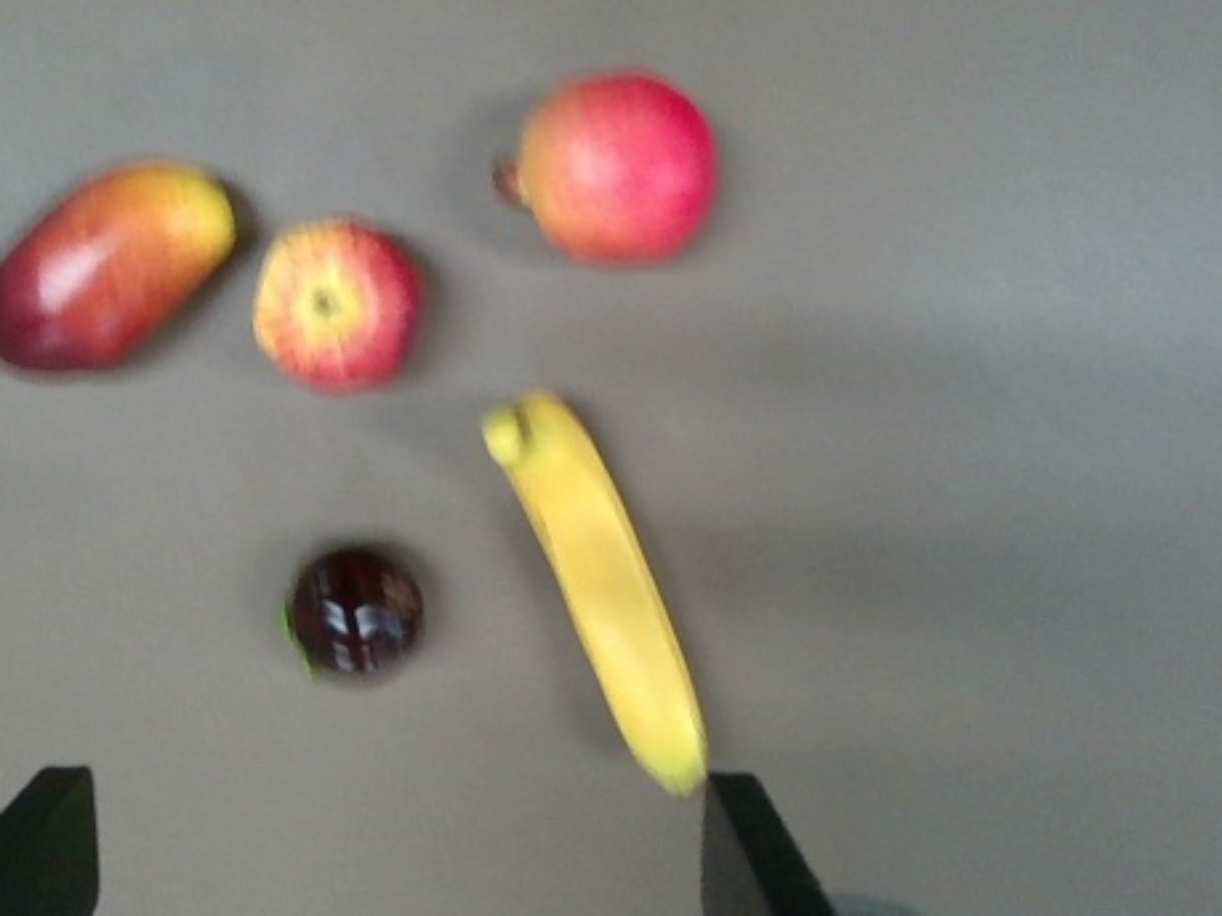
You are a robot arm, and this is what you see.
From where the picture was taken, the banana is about 402mm away.
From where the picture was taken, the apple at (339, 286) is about 402mm away.
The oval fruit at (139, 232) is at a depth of 418mm.
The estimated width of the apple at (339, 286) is 64mm.
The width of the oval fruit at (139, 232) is 62mm.
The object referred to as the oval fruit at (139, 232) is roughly 114mm long.
